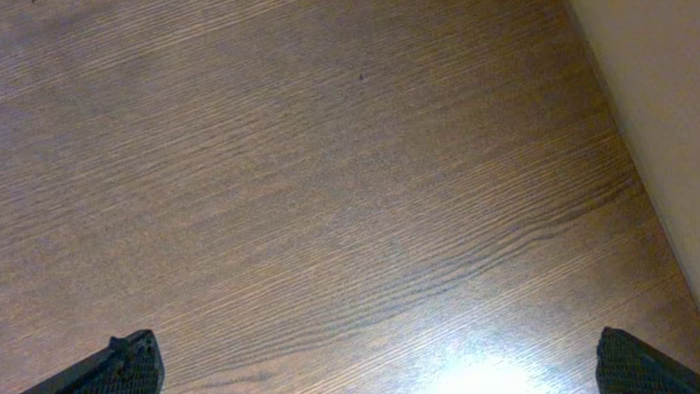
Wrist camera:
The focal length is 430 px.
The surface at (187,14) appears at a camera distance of 360 millimetres.
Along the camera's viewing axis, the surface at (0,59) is 342 millimetres out.
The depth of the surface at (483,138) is 376 millimetres.
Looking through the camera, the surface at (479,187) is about 372 millimetres away.
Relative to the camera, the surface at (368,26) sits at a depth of 375 millimetres.
